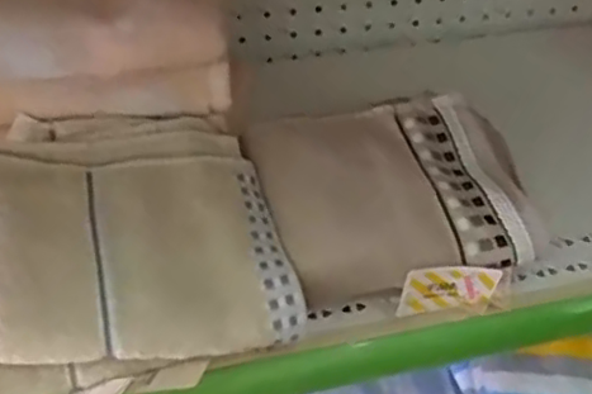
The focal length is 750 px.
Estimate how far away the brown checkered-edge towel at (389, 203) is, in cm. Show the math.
Edges: (272, 220), (514, 167)
Real size ≈ 17.8 cm
Size in pixels = √((514 - 272)² + (220 - 167)²) = 248 px
Depth = focal length × real size / size in pixels = 750 × 17.8 / 248 = 53.8 cm
